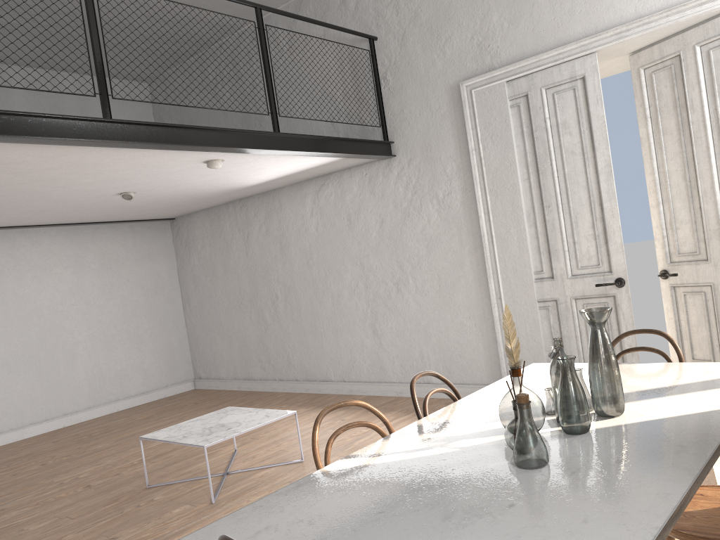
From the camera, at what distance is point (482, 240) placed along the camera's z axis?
223 inches

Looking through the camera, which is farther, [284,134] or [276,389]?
[276,389]

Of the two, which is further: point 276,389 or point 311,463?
point 276,389

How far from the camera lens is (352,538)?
1.54 m

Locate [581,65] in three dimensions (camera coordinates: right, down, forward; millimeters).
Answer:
(1770, -1678, 4991)

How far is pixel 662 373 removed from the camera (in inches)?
107

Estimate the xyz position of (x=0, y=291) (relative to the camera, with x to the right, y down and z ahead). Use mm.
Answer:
(-4164, 186, 7219)

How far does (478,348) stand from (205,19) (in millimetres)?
4755

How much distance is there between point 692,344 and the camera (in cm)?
500

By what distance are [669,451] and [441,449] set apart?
703 mm

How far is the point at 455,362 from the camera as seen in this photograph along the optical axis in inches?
239

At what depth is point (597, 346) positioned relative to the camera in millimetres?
2204

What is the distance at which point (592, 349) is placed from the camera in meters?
2.22

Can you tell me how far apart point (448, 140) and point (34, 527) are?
4.54 m

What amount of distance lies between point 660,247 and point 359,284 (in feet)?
9.78

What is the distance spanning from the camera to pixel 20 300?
7369 millimetres

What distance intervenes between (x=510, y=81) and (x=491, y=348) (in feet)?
7.85

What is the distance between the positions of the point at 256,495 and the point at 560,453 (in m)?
2.80

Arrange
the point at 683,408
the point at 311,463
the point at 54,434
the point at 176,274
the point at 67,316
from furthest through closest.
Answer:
the point at 176,274
the point at 67,316
the point at 54,434
the point at 311,463
the point at 683,408

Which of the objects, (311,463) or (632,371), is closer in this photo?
(632,371)

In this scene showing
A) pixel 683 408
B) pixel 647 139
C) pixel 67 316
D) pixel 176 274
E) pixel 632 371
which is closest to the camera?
pixel 683 408

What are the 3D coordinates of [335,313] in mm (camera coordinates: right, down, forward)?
(-274, 427, 7037)

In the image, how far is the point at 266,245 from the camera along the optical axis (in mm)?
7668
